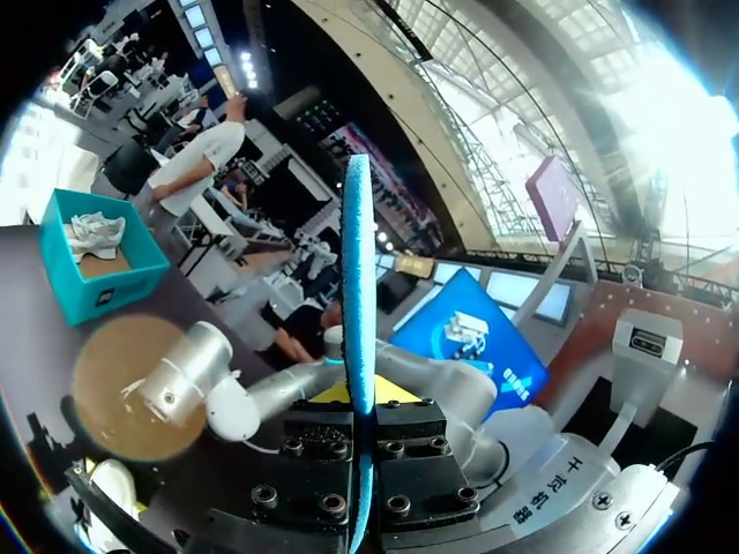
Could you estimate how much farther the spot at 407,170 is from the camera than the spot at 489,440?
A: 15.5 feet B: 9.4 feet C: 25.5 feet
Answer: A
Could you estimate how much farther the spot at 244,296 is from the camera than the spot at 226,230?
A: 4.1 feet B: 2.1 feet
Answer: A
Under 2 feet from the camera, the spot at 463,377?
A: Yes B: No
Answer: A
